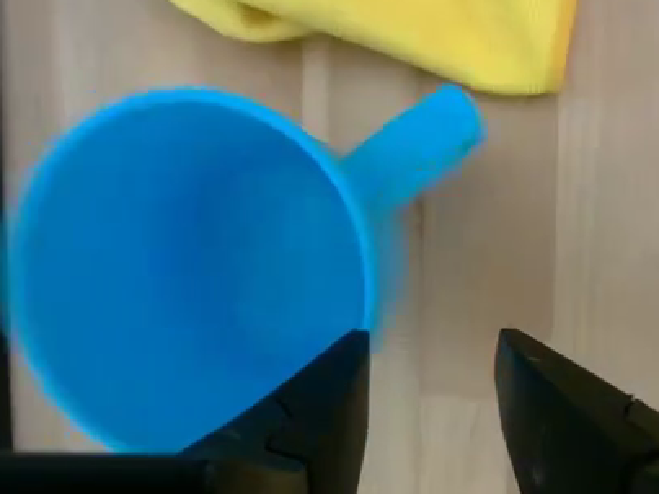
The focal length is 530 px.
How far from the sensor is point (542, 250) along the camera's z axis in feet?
0.552

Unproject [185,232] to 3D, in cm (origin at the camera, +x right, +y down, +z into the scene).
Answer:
(-4.1, -0.4, 15.7)

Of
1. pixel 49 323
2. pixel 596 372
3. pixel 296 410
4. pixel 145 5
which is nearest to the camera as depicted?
pixel 296 410

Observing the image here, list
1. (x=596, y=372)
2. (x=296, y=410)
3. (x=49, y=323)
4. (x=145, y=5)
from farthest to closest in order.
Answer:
(x=145, y=5), (x=596, y=372), (x=49, y=323), (x=296, y=410)

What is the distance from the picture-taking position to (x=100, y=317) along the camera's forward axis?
5.28 inches

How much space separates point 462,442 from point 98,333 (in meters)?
0.121

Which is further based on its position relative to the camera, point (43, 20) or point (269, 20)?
point (43, 20)

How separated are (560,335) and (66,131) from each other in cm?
21.2

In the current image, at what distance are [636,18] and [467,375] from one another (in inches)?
5.05

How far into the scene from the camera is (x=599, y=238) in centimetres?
16.2

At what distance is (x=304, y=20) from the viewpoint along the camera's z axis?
16.9 cm

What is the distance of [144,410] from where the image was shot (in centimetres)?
12.7

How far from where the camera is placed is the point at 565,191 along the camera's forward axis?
0.166 m

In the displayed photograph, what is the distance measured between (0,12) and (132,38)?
0.226 ft

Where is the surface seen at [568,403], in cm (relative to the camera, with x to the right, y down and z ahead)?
(3.3, 2.2, 6.9)

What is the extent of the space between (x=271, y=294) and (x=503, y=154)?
89 millimetres

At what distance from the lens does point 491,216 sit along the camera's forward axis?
174 mm

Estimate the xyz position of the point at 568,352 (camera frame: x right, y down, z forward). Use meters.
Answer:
(0.079, 0.035, 0.166)

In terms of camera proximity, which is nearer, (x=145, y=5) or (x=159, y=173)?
(x=159, y=173)

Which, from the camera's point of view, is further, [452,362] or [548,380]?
[452,362]

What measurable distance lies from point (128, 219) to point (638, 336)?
0.155 meters

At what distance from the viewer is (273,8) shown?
0.170 m

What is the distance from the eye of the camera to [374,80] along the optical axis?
186 mm
